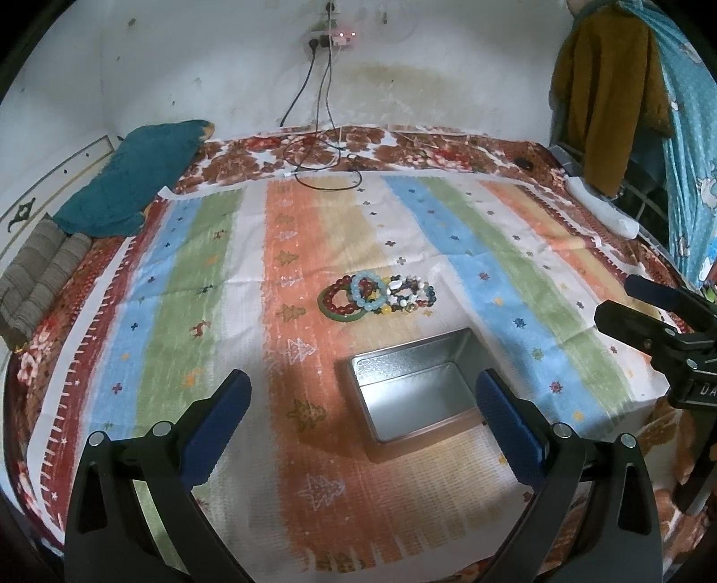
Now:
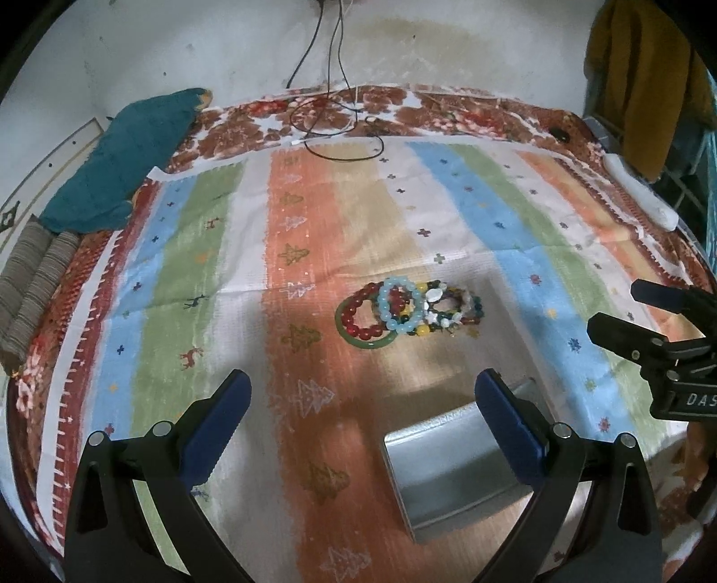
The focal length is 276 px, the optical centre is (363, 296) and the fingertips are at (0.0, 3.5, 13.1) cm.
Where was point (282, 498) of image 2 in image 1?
[269, 428]
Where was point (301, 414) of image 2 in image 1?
[289, 362]
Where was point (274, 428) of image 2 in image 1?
[267, 372]
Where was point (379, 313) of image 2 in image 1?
[351, 295]
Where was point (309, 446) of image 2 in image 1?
[294, 386]
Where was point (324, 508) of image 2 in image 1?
[304, 435]
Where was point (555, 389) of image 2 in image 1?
[501, 354]
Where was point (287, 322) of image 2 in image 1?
[281, 302]
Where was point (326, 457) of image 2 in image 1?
[307, 395]
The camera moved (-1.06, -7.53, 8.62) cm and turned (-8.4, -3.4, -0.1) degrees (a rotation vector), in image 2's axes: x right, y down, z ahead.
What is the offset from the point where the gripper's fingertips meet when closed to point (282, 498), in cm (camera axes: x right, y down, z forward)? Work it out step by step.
In image 1: (269, 428)
Lens distortion: too large to triangulate
Depth by eye ≈ 18.0 cm
Right of the camera ≈ -6.9 cm
Down from the camera ≈ 17.2 cm
From the fingertips = (right, down, depth) - fingertips = (-6.9, 17.2, 18.0) - (0.0, 3.5, 13.1) = (-6.9, 13.7, 4.9) cm
Between the fingers? no
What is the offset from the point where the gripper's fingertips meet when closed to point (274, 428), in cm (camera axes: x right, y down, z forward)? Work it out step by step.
In image 1: (267, 372)
Lens distortion: too large to triangulate
Depth by eye ≈ 22.1 cm
Right of the camera ≈ -8.0 cm
Down from the camera ≈ 12.0 cm
From the fingertips = (right, down, depth) - fingertips = (-8.0, 12.0, 22.1) - (0.0, 3.5, 13.1) = (-8.0, 8.5, 9.0) cm
Between the fingers? no
